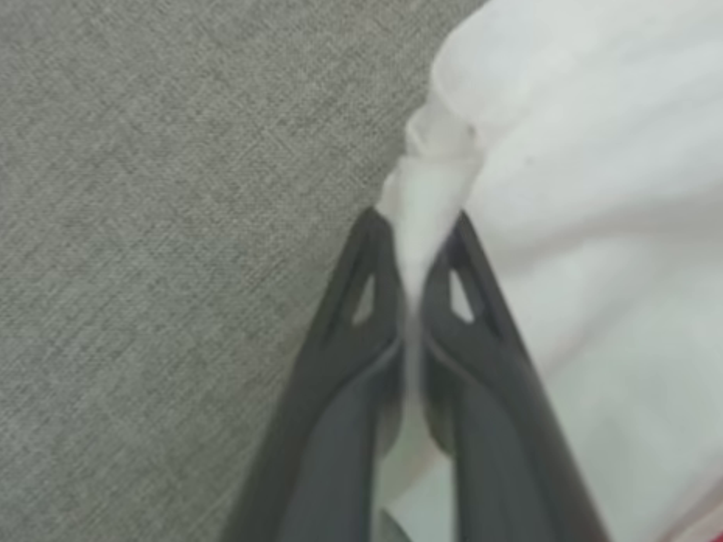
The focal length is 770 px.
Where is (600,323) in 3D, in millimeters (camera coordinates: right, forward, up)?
(43, 135, -9)

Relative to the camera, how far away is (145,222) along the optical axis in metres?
0.16

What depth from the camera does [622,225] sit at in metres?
0.13

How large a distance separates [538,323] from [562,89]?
0.04m

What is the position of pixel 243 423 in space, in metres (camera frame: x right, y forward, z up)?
(-0.022, 0.149, -0.028)

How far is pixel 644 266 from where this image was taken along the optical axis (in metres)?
0.13

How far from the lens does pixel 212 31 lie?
0.525ft

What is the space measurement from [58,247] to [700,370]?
12.8 centimetres

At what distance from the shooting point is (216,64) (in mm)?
159

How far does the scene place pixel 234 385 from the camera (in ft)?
0.49

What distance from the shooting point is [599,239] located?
13.4 cm

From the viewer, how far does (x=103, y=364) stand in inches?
6.11

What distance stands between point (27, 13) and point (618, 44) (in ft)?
0.44

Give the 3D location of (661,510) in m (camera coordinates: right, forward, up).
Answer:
(0.052, 0.134, -0.041)

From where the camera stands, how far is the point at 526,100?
0.437ft

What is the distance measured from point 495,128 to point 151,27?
0.270ft
